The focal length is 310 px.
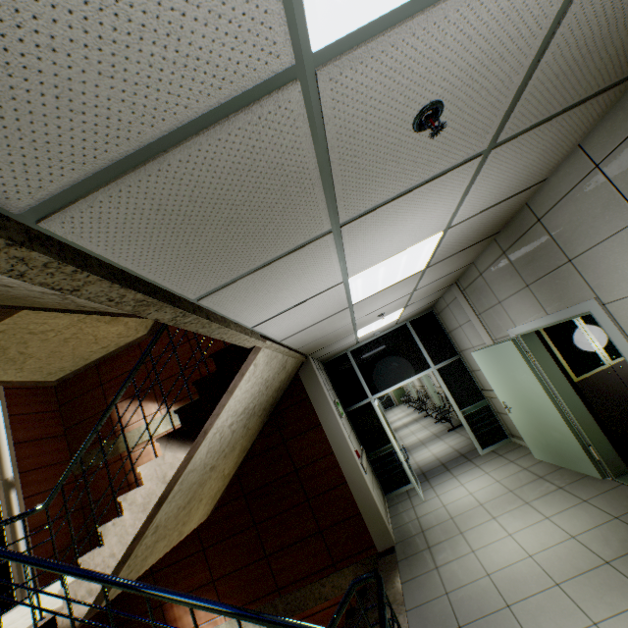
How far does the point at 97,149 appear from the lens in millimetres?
877

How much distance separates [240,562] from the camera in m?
5.24

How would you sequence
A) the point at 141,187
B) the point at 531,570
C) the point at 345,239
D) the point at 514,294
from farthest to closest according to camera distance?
the point at 514,294, the point at 531,570, the point at 345,239, the point at 141,187

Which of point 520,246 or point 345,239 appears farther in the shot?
point 520,246

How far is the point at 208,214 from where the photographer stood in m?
1.30

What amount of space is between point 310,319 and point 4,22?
307 centimetres

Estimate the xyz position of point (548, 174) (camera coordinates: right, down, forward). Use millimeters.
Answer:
(1988, -1188, 2668)

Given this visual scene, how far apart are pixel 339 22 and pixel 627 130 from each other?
2350 millimetres

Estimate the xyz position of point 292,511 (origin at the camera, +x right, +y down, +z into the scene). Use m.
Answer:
(-0.35, 3.33, 5.28)

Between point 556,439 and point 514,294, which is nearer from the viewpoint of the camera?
point 514,294

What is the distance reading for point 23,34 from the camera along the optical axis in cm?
62

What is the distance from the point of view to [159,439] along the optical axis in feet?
10.3

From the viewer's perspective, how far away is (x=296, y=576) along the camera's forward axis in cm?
507

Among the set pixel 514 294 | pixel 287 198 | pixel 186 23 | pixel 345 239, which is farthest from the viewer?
pixel 514 294

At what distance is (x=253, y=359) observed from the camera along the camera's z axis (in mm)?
3340

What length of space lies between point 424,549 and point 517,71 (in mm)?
5415

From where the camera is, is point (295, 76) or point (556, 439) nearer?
point (295, 76)

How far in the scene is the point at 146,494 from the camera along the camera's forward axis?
303 centimetres

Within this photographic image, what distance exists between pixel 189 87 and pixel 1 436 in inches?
279

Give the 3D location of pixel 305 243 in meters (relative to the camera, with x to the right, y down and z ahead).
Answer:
(-0.05, -0.43, 1.93)

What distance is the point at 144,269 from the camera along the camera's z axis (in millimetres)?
1445

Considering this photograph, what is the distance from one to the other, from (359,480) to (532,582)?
8.28ft

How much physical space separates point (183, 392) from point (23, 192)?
18.7 ft
